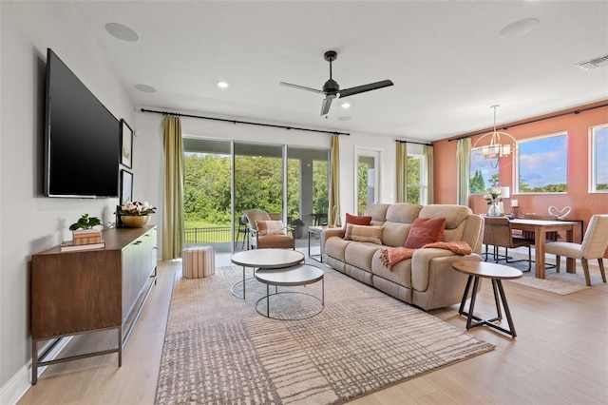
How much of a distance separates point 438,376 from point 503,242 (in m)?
3.38

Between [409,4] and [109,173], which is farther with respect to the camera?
[109,173]

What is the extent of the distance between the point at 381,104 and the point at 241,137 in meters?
2.67

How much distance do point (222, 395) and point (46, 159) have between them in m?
1.82

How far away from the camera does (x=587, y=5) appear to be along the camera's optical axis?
2289mm

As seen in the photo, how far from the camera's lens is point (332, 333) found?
2258 millimetres

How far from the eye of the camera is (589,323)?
95.7 inches

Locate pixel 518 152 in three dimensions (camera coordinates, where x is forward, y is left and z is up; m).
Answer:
(5.63, -4.36, 1.01)

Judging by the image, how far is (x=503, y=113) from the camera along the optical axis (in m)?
5.17

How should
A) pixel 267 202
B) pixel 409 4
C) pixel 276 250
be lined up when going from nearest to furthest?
pixel 409 4 → pixel 276 250 → pixel 267 202

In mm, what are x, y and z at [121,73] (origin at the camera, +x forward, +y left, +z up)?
(3551, 2346, 1651)

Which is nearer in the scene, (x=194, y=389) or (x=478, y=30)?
(x=194, y=389)

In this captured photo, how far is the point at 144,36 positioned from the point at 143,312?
107 inches

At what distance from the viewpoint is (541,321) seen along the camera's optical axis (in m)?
2.48

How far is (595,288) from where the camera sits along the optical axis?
3375 mm

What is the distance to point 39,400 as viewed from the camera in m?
1.51

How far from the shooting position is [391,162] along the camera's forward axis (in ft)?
23.6

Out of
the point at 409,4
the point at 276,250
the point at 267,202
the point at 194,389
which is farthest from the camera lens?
the point at 267,202

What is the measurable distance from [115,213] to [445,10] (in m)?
4.07

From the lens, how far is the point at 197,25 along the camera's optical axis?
8.45 feet

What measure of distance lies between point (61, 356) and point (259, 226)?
114 inches

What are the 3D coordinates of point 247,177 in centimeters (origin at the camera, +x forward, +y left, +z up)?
(551, 113, 50)

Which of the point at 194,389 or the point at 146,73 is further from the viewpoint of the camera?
the point at 146,73
